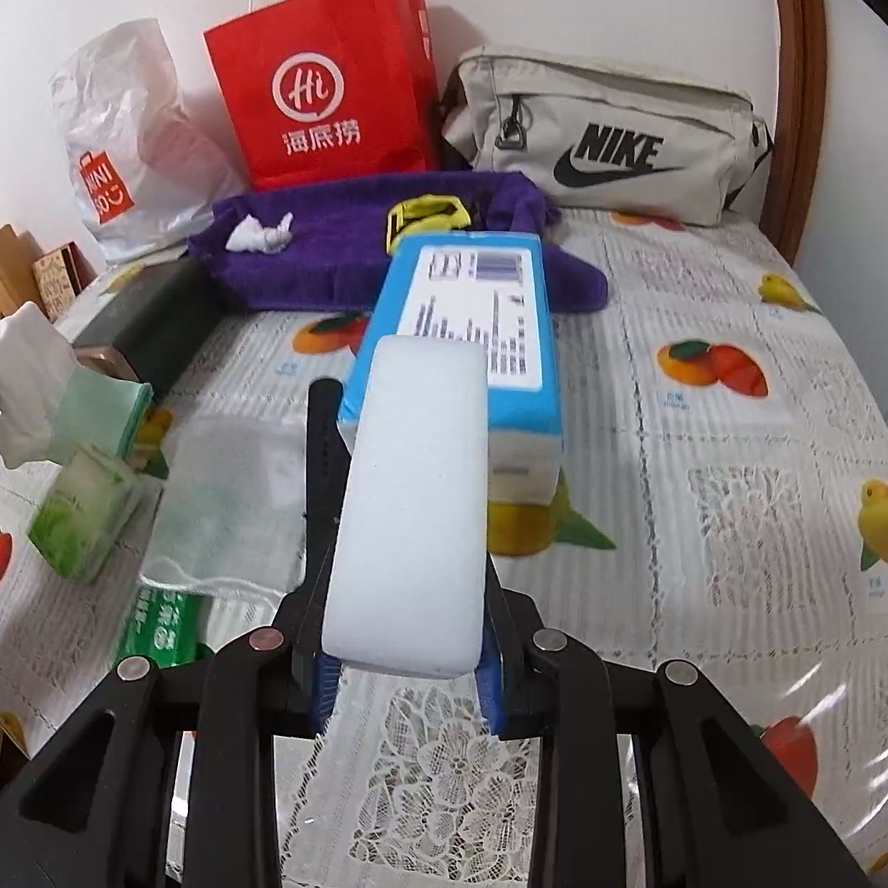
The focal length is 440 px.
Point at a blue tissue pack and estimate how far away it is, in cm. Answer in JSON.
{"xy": [476, 287], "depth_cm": 21.1}
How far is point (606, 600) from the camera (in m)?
0.162
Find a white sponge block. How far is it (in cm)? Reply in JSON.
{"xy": [404, 598], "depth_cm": 7.8}
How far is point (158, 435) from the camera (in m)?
0.266
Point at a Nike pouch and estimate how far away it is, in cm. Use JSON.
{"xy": [620, 138], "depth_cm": 32.1}
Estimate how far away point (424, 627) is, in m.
0.075
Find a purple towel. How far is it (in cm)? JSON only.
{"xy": [333, 265], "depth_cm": 29.3}
